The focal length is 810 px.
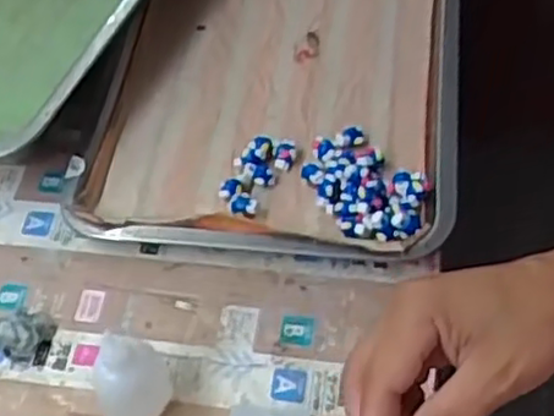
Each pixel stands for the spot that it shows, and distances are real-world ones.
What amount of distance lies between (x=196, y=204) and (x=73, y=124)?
122 mm

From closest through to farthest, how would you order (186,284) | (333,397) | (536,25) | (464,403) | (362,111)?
(464,403)
(333,397)
(186,284)
(362,111)
(536,25)

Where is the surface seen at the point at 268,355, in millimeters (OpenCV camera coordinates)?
(-5, 89, 491)

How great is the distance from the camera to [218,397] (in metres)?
0.480

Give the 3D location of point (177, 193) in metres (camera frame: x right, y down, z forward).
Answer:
(-0.068, -0.010, 0.557)

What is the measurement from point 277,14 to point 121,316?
0.877 ft

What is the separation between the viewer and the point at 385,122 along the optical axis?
0.588 m

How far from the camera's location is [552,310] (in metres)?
0.364

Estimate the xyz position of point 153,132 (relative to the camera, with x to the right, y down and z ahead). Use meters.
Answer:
(-0.090, -0.055, 0.590)

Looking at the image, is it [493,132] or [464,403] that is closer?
[464,403]

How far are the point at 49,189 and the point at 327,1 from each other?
253 mm

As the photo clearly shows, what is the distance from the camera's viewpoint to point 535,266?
383 mm

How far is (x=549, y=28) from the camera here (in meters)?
1.152

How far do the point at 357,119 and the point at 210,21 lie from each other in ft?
0.472

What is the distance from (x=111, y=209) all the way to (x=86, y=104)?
0.105m

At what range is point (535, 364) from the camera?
36.0 centimetres

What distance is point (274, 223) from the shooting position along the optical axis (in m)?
0.528

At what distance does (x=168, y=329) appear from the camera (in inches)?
19.95

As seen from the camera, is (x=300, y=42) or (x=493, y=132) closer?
(x=300, y=42)

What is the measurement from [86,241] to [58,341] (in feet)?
0.232

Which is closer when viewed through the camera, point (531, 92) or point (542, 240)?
point (531, 92)

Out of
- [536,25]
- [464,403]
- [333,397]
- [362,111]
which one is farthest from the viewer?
[536,25]

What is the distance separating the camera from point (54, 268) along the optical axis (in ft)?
1.751
